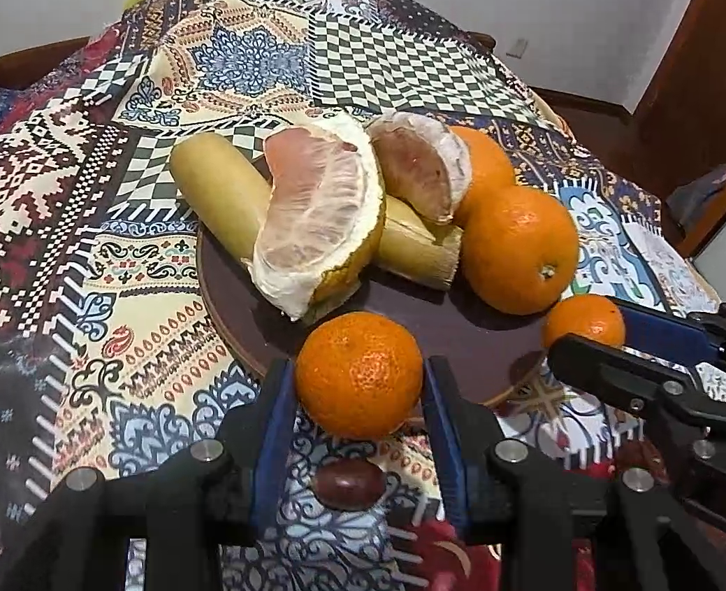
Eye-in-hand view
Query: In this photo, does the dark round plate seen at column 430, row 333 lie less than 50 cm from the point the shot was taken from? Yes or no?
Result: Yes
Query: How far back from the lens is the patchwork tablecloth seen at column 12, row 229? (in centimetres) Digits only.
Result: 17.0
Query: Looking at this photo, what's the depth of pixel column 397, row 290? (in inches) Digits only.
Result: 8.8
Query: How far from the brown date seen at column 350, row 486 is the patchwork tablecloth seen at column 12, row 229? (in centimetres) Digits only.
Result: 20.8
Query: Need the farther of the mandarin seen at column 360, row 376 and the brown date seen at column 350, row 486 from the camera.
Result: brown date
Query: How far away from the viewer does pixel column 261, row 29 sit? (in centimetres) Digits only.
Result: 39.2
